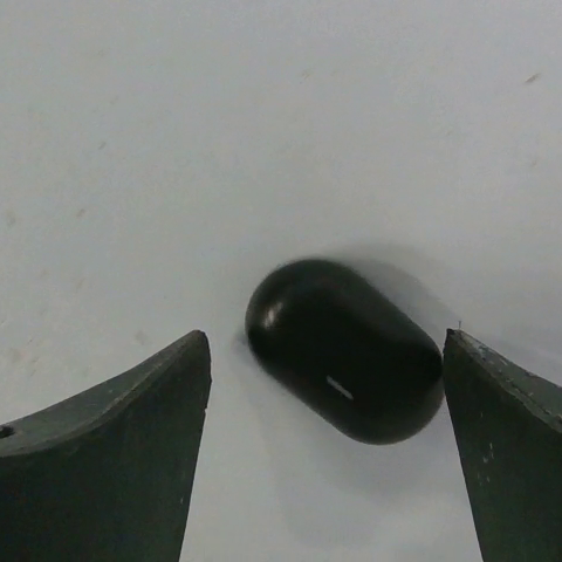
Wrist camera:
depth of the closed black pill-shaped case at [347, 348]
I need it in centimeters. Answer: About 14.0 centimeters
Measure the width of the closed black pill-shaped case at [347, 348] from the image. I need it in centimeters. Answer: About 3.8 centimeters
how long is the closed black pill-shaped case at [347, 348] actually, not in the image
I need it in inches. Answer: About 2.5 inches
